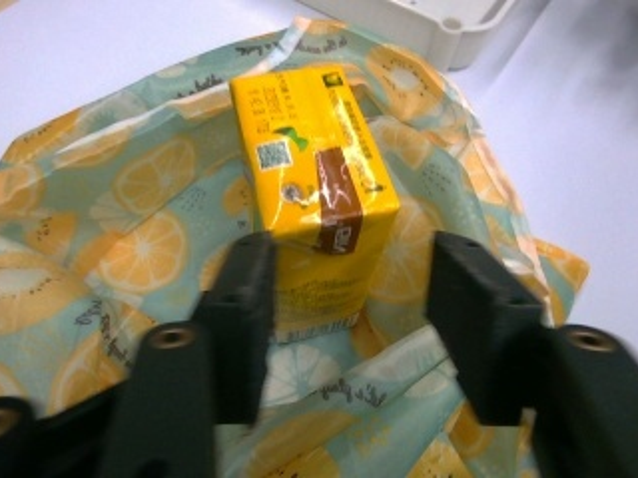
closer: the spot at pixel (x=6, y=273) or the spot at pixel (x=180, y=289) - the spot at pixel (x=6, y=273)
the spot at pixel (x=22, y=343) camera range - 15 cm
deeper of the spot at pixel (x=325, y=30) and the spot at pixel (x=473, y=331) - the spot at pixel (x=325, y=30)
